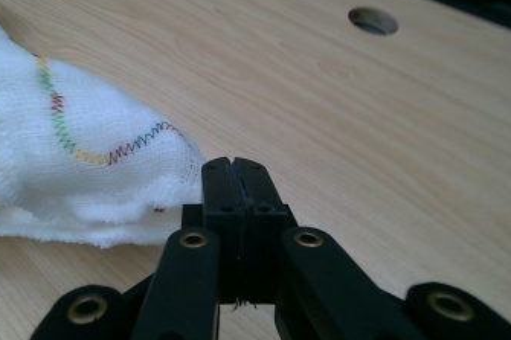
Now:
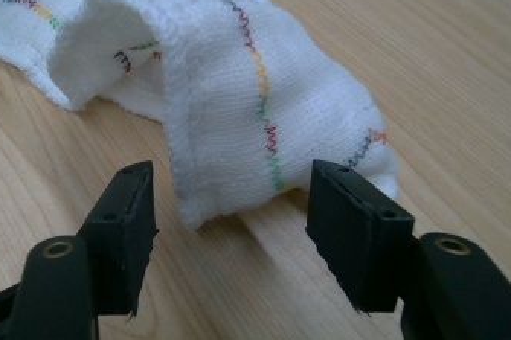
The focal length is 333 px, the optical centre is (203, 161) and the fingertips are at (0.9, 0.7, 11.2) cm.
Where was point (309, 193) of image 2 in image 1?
[163, 316]
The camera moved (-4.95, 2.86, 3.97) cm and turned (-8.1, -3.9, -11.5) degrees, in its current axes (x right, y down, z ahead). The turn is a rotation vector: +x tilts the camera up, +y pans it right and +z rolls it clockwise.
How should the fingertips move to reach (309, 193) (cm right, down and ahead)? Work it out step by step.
Same point in image 1: (163, 316)
Lens distortion: small
Without the rotation = (163, 316) rotated by (8.1, 3.9, 11.5) degrees = (163, 253)
Parallax in x = 163 − 309 = -146 px
Pixels from centre = 163 − 203 = -40 px
Depth = (focal length × move right − pixels from centre × move ahead) / parallax = (333 × (-4.95) − (-40) × 3.97) / (-146) = (-1648.35 − (-158.8)) / (-146) = -1489.55 / (-146) = 10.2 cm
Right of the camera = (x − centre x) × depth / focal length = (309 − 203) × 10.2 / 333 = 3.2 cm
Down from the camera = (y − centre y) × depth / focal length = (193 − 161) × 10.2 / 333 = 1.0 cm
Offset = (right, down, depth) − fingertips = (3.2, 1.0, 10.2) − (0.9, 0.7, 11.2) = (2.3, 0.3, -1.0) cm
Would closing now pinch that exact spot? maybe
